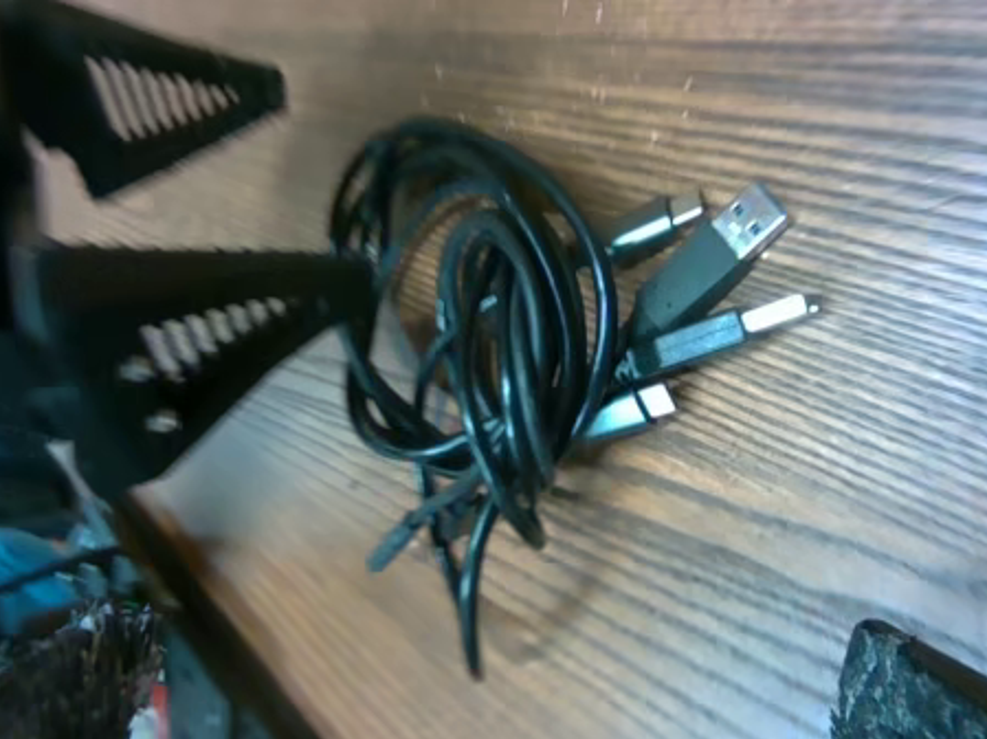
Measured against the claw, the black USB plug at pixel (713, 260) lies right.
The gripper's remaining advance to be level with the black USB plug at pixel (713, 260) is 8.6cm.
Aligning the fingers with the black USB plug at pixel (713, 260), as seen in the wrist camera, takes a vertical move of 3.2cm up.
